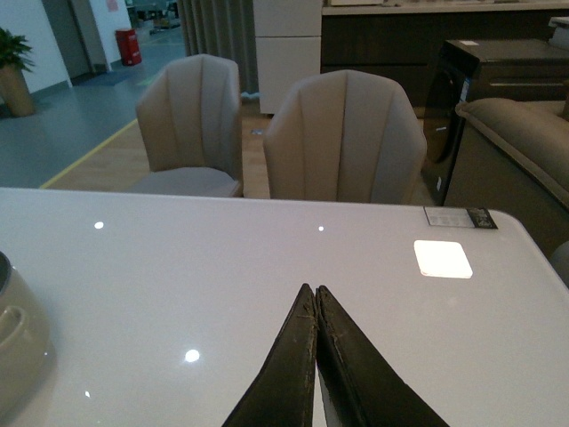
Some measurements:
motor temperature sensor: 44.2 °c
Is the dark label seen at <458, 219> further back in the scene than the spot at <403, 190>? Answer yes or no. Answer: no
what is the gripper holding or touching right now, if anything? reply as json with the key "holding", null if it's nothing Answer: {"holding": null}
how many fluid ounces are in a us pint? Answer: there are 16 us fluid ounces in a us pint.
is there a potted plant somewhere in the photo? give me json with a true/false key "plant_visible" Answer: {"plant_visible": true}
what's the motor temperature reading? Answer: 44.2 °c
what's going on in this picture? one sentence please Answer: a dark pointed gripper is over a glossy white table, with two beige padded chairs on the far side and a room with a plant and cabinets behind them.
